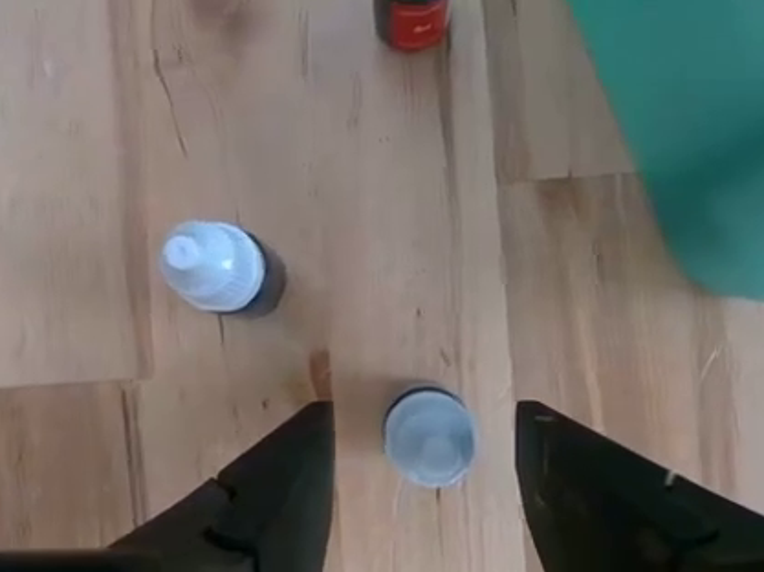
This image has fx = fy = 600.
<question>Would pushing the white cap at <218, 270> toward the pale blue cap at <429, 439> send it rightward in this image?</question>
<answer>yes</answer>
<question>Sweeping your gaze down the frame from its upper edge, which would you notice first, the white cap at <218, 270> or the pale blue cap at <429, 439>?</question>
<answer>the white cap</answer>
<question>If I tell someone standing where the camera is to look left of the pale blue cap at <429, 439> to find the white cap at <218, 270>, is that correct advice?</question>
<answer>yes</answer>
